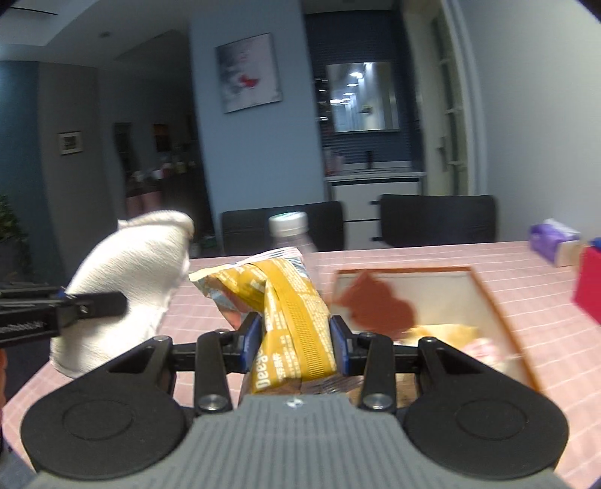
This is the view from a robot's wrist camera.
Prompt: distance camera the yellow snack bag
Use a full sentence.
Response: From where the picture was taken, the yellow snack bag is about 0.14 m away.

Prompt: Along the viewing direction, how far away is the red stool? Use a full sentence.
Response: This image doesn't seem to have a red stool in it.

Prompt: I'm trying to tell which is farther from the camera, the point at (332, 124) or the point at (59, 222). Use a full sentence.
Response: Between the point at (332, 124) and the point at (59, 222), the object deeper in the scene is the point at (332, 124).

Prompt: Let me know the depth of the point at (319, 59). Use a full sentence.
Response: In this image, the depth of the point at (319, 59) is roughly 2.14 m.

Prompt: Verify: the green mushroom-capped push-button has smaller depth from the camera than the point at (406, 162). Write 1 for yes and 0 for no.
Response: I don't see any green mushroom-capped push-button in this image.

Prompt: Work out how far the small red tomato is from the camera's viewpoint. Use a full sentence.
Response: I don't see a small red tomato.

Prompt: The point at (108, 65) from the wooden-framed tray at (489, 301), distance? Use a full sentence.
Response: distance from the point at (108, 65) to the wooden-framed tray at (489, 301) is roughly 3.43 m

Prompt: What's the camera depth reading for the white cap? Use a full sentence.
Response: Relative to the camera, the white cap sits at a depth of 0.31 m.

